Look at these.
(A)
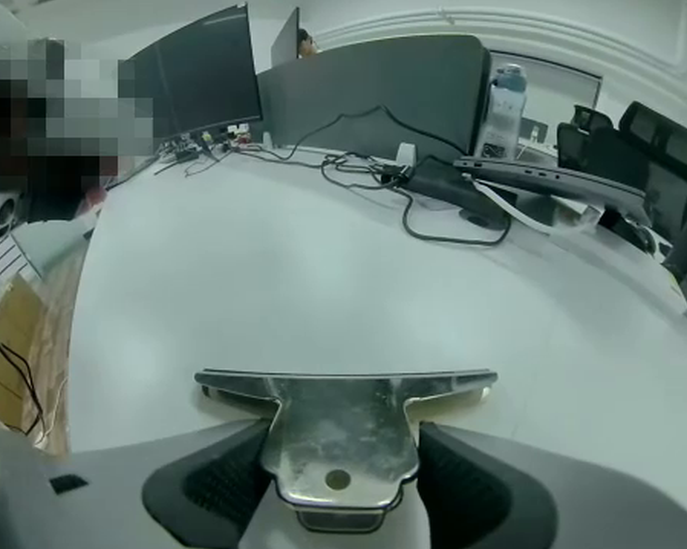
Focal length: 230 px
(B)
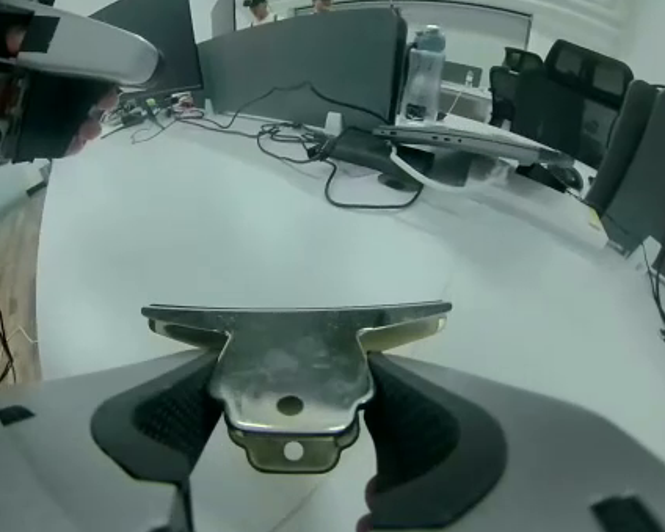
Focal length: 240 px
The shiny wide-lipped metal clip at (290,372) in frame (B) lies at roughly 8 cm from the camera.
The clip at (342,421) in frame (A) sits 9 cm from the camera.
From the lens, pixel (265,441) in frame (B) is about 7 cm away.
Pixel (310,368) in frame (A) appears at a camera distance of 14 cm.
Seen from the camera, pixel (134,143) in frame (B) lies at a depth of 49 cm.
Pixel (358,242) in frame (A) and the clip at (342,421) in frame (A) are 19 cm apart.
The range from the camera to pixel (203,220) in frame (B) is 27 cm.
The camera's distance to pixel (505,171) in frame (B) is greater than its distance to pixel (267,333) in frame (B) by 19 cm.
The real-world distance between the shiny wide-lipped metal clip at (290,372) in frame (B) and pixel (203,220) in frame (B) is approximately 26 cm.
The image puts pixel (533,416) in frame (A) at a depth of 10 cm.
